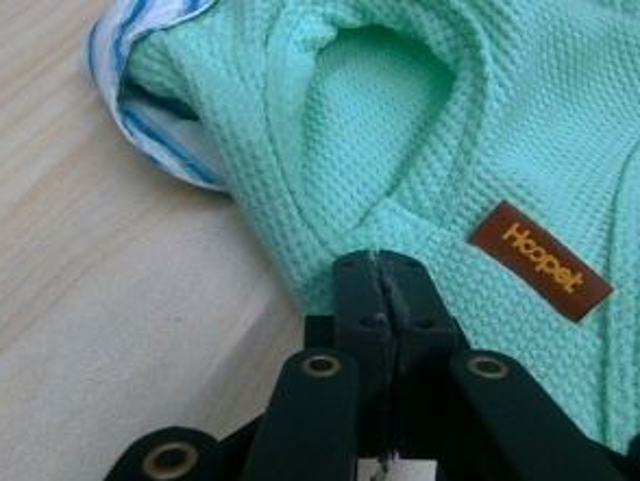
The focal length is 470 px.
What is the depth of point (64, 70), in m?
0.130
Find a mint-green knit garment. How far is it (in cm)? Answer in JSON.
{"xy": [399, 114], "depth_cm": 11.8}
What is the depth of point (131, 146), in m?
0.124
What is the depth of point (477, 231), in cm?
10.0
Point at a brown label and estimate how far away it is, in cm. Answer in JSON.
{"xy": [508, 236], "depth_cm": 9.8}
